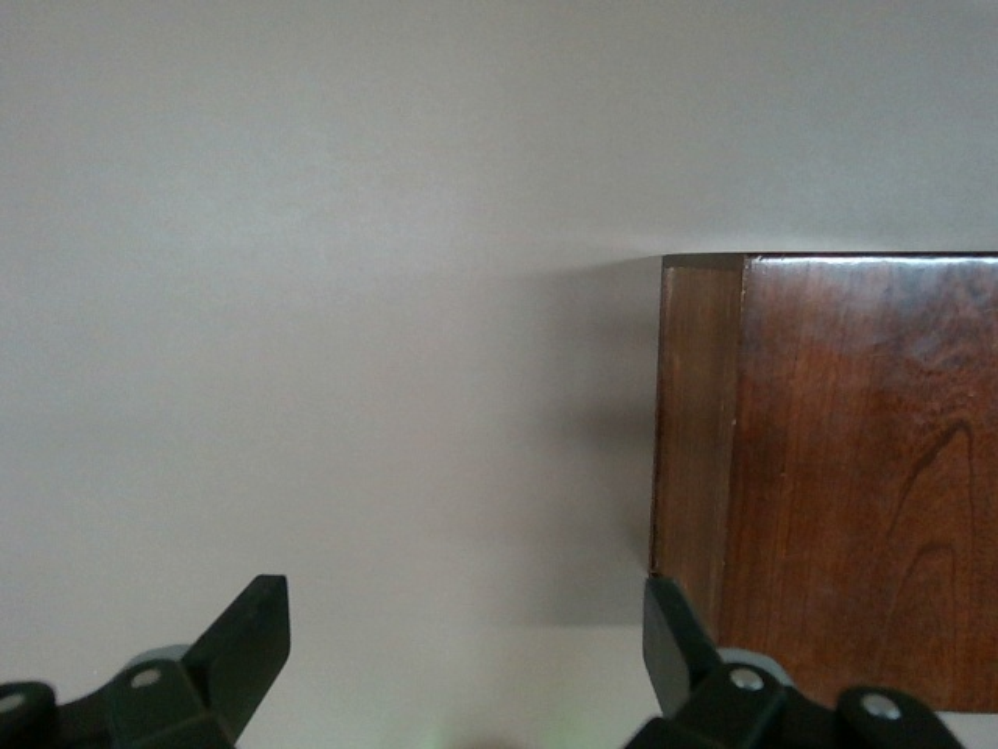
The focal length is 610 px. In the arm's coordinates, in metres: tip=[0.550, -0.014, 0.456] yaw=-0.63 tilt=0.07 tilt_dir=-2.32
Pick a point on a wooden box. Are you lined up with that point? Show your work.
Wooden box: pixel (827, 523)
Where the gripper would land: (498, 370)
Offset right in the picture ≈ 0.236 m
Offset up in the picture ≈ -0.084 m
Picture right, in the arm's axes = (cos(yaw), sin(yaw)) = (cos(-0.63), sin(-0.63)) = (0.808, -0.589)
Picture up, in the arm's axes = (-sin(yaw), cos(yaw)) = (0.589, 0.808)
Move = offset right × picture right + offset up × picture up = 0.236 × (0.808, -0.589) + (-0.084) × (0.589, 0.808) = (0.141, -0.207) m
Target = tip + move = (0.550, -0.014) + (0.141, -0.207) = (0.691, -0.221) m
Length of the move = √(0.141² + (-0.207)²) = 0.250 m
Lined up (within 0.02 m)? 0.250 ≥ 0.02, so no
